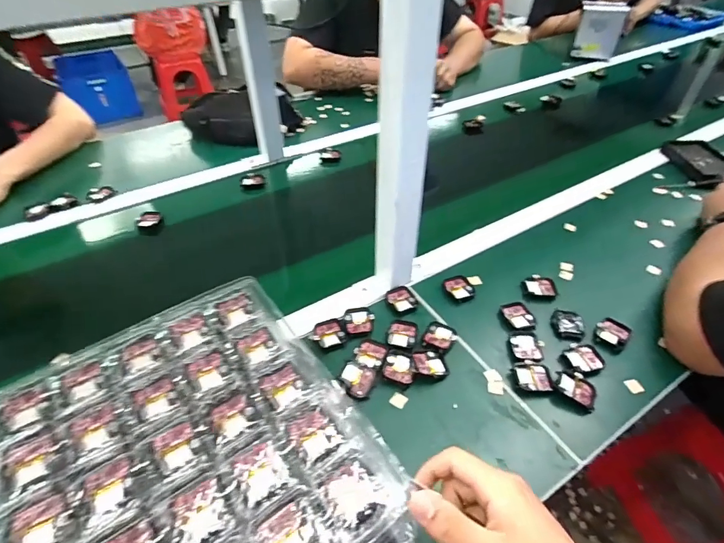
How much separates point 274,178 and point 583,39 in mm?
1094

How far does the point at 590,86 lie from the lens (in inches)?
48.66

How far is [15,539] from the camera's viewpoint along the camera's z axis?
0.945ft

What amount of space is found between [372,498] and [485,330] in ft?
1.003

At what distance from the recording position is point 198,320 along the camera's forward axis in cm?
42.6

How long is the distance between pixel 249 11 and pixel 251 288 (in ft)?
1.674

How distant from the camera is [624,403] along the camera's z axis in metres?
0.476

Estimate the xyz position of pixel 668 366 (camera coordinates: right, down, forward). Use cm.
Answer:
(38.9, 12.0, 51.8)

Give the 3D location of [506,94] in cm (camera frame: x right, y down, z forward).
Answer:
(37.8, -46.4, 107.0)

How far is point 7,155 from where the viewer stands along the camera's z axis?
0.775 meters

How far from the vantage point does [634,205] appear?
0.747m

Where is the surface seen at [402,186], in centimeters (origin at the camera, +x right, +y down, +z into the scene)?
(4.7, -9.8, 47.0)

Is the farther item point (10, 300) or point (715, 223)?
point (10, 300)

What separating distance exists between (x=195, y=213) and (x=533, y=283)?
615mm

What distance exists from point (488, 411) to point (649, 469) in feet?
3.539

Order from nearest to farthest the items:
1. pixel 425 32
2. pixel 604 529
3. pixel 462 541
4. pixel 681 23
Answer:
pixel 462 541 < pixel 425 32 < pixel 604 529 < pixel 681 23

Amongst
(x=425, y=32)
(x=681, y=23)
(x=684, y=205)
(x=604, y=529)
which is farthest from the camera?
(x=681, y=23)

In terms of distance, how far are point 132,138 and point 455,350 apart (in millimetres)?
929

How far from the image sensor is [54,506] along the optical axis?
30.3cm

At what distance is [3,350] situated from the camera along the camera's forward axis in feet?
3.504

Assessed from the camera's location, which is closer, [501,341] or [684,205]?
[501,341]

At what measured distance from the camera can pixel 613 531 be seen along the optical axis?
103.7 cm

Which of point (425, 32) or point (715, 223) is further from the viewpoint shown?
point (715, 223)
